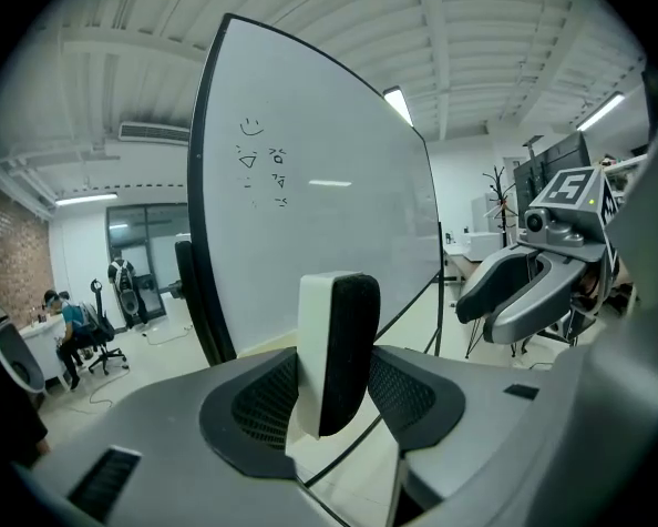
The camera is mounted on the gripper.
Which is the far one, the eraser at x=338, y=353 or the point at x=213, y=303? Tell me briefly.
the point at x=213, y=303
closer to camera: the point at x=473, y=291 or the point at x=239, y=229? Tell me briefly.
The point at x=473, y=291, I think.
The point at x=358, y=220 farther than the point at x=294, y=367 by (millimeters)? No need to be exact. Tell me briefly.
By about 290 mm.
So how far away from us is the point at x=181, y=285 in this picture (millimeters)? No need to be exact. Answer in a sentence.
I'd say 162 mm.
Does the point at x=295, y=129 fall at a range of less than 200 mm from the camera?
No
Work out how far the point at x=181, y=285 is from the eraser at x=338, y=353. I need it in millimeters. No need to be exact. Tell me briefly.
approx 196 mm
